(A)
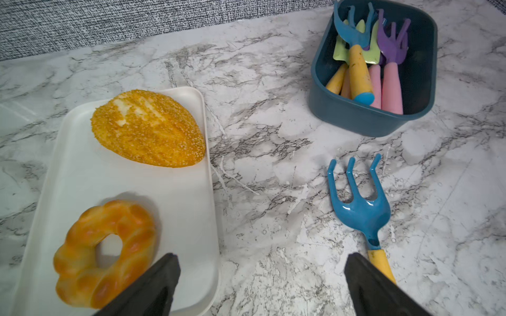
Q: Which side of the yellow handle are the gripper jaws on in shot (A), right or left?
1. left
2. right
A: 1
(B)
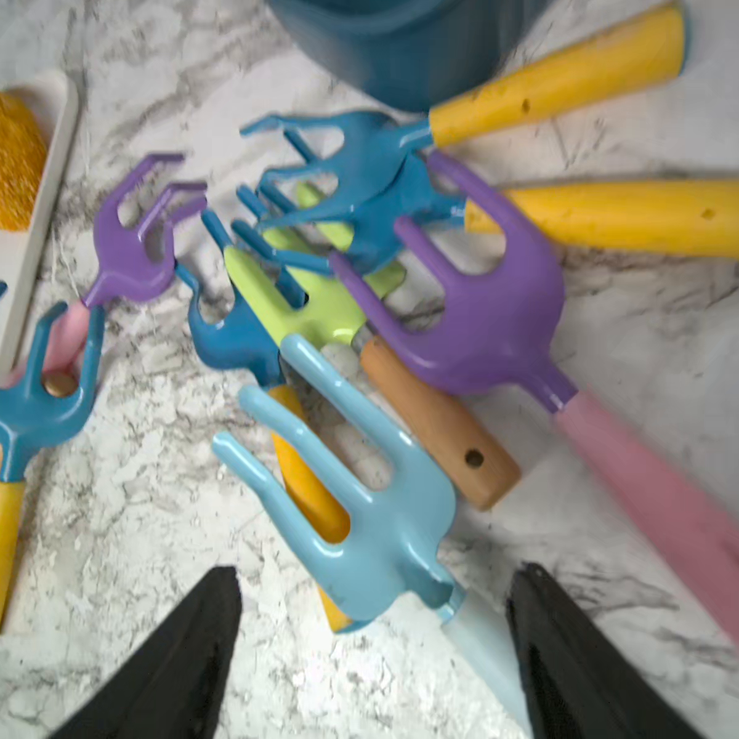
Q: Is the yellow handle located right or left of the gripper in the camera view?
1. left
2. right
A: 2
